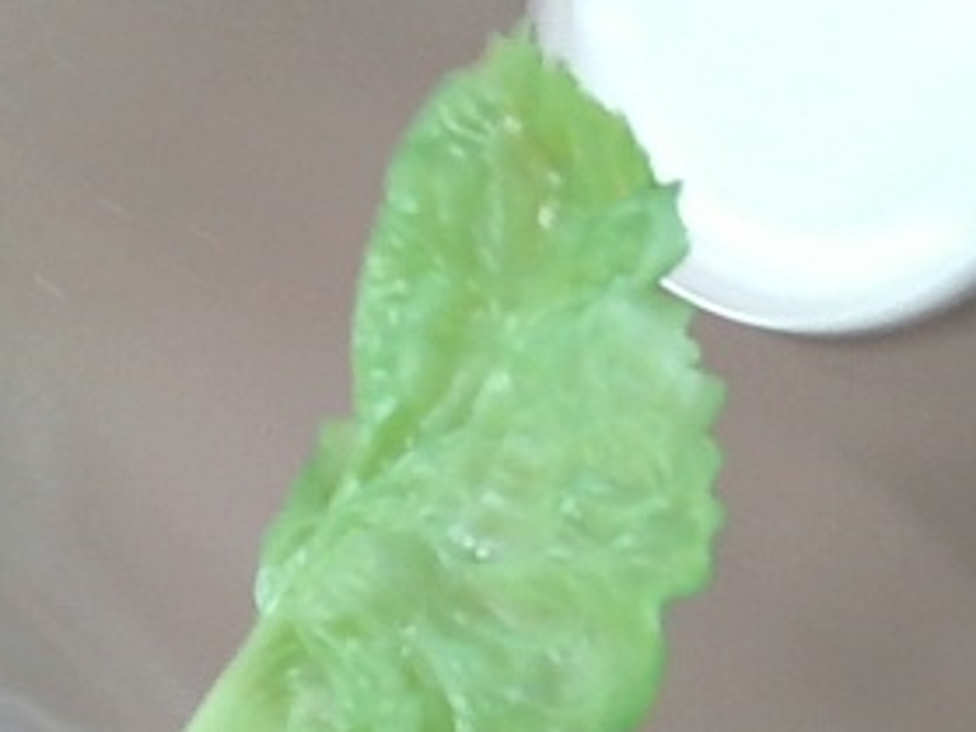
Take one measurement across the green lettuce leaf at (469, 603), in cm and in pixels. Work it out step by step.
Real size ≈ 4.6 cm
Edges: (279, 520), (657, 686)
Apparent size = √((657 − 279)² + (686 − 520)²) = 413 px
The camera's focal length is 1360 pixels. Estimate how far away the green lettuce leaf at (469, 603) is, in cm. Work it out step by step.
Distance = focal length × real size ÷ apparent size = 1360 × 4.6 ÷ 413 = 15.1 cm
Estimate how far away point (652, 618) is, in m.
0.144
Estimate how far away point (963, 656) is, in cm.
50.2
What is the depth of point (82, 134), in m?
0.695
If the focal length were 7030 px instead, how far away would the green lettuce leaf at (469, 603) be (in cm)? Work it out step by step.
Distance = focal length × real size ÷ apparent size = 7030 × 4.6 ÷ 413 = 78.3 cm
